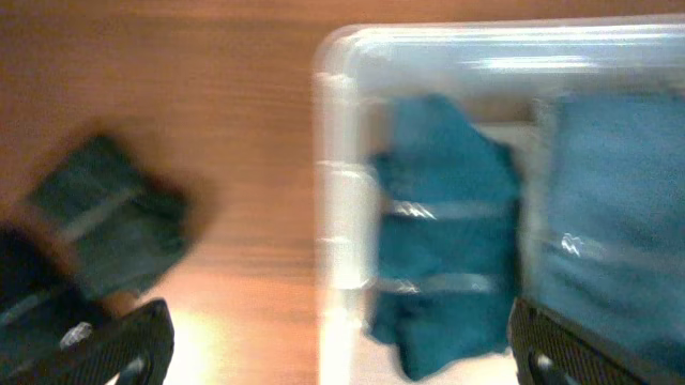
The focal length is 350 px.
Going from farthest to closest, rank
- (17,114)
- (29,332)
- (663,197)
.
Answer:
(17,114), (29,332), (663,197)

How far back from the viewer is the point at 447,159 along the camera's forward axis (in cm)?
28.4

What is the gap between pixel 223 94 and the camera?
0.373 meters

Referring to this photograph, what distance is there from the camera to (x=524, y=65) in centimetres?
26.2

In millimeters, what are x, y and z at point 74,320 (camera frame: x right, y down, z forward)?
(-283, 133, 361)

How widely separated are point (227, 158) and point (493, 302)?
0.963 feet

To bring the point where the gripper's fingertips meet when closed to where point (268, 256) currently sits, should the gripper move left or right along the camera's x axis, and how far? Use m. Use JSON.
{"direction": "left", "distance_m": 0.081}

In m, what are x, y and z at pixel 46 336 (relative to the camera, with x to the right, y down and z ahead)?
(-0.297, 0.143, 0.344)

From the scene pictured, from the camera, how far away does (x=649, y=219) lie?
0.242 m

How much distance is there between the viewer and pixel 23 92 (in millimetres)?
391

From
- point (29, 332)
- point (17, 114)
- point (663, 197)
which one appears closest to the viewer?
point (663, 197)

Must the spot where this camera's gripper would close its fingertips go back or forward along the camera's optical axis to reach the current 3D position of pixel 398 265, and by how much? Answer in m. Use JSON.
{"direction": "forward", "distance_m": 0.197}

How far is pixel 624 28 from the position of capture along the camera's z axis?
209 mm

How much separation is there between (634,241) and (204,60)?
420mm

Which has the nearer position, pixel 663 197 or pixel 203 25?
pixel 663 197

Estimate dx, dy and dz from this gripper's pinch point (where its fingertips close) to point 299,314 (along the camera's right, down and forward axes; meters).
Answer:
(-0.048, 0.098, 0.280)

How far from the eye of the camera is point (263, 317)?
0.379 m

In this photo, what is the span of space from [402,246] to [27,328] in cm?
37.8

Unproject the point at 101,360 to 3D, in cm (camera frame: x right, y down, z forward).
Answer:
(-4.8, 3.3, 6.8)

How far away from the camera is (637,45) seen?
8.60 inches

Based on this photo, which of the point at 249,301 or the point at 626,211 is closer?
the point at 626,211

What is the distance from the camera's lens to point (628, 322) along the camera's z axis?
252 millimetres

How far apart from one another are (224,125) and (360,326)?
0.261 meters

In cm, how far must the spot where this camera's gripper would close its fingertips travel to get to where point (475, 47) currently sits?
20.9

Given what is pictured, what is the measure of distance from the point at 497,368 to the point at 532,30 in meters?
0.321

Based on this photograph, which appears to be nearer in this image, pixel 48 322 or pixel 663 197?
pixel 663 197

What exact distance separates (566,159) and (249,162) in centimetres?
29.1
